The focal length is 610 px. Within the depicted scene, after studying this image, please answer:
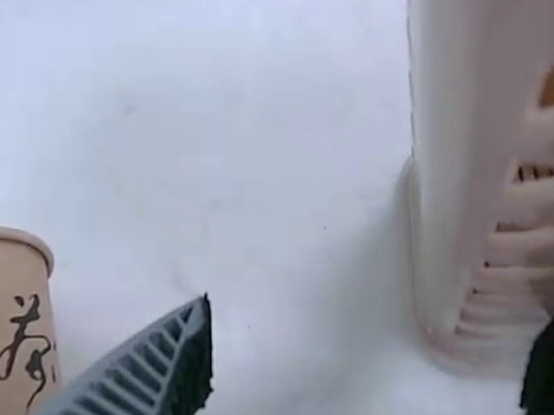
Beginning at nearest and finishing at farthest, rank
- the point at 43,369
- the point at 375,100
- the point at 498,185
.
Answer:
the point at 498,185
the point at 43,369
the point at 375,100

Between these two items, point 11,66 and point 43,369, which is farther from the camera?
point 11,66

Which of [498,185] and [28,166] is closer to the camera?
[498,185]

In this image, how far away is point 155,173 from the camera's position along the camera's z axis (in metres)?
0.212

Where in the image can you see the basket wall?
(527,119)

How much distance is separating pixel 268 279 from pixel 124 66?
108 millimetres

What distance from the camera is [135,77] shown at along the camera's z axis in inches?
9.15

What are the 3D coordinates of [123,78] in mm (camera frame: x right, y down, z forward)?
(-60, -50, 234)

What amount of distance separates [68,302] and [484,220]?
0.145 metres

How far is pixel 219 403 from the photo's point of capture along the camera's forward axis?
17.5 centimetres

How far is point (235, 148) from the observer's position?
0.210 metres

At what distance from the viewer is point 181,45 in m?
0.235

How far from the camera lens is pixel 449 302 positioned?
0.139m

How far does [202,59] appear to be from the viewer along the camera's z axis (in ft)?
0.752

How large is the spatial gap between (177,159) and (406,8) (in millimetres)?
98

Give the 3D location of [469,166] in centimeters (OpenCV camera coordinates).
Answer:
(2.7, -0.6, 8.8)

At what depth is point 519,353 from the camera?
0.160 m

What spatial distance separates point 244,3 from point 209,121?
0.054 meters
